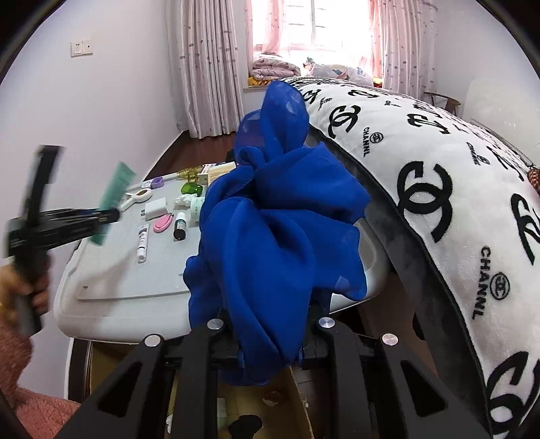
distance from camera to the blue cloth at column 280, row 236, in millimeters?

Roughly 87 millimeters from the viewpoint.

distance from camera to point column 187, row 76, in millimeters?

Roughly 1365 millimeters from the viewpoint.

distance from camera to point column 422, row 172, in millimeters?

Roughly 211 millimeters from the viewpoint.

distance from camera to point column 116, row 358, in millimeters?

Roughly 277 millimeters from the viewpoint.

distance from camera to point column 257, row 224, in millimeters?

Roughly 85 millimeters from the viewpoint.

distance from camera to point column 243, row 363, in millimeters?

Roughly 67 millimeters from the viewpoint.

